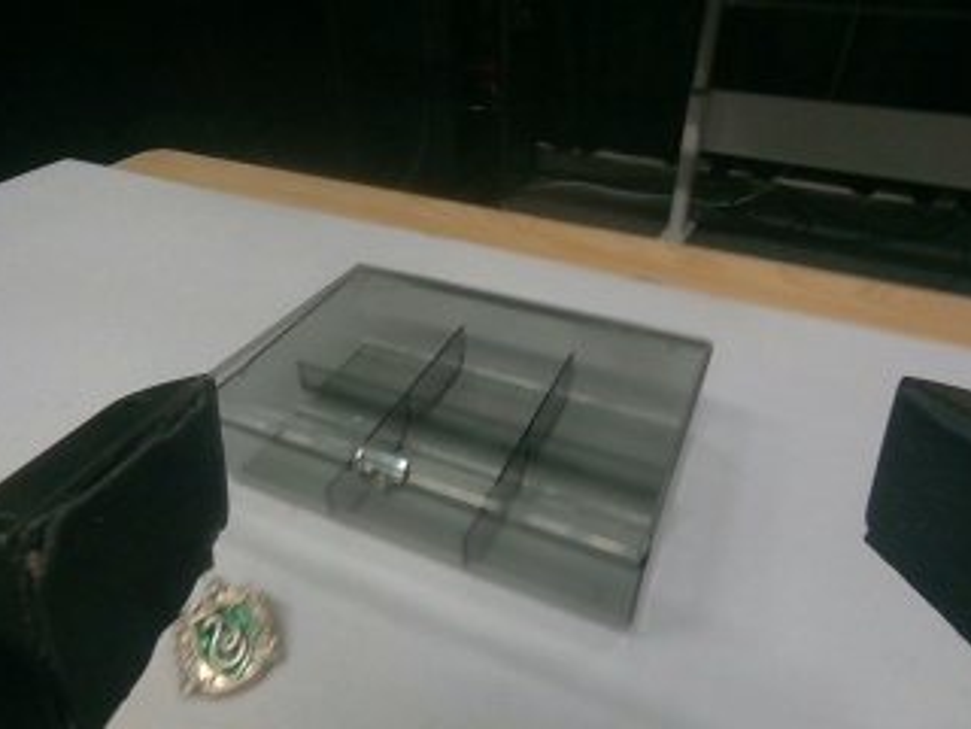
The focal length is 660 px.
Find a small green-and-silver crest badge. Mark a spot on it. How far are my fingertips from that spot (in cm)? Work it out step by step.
Where the fingertips would meet: at (530, 402), depth ≈ 11.2 cm
Small green-and-silver crest badge: at (226, 636), depth ≈ 22.4 cm
Ahead = object depth - fingertip depth = 22.4 - 11.2 = 11.2 cm
Right of the fingertips ≈ -9.5 cm
Down from the fingertips ≈ 8.6 cm
Total distance = sqrt(ahead^2 + right^2 + down^2) = sqrt(11.2^2 + (-9.5)^2 + 8.6^2) = 17.0 cm
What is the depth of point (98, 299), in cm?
41.8
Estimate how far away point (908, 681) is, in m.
0.214
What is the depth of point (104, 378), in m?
0.351
